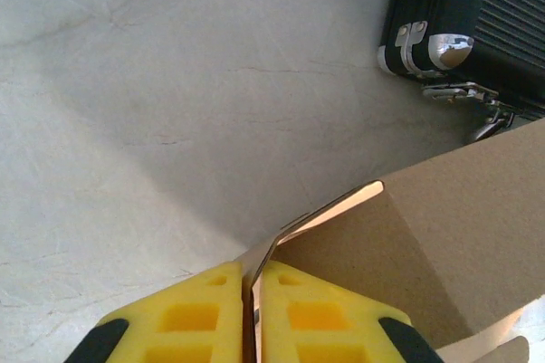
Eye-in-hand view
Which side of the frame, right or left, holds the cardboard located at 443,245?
right
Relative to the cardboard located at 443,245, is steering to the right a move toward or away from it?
toward
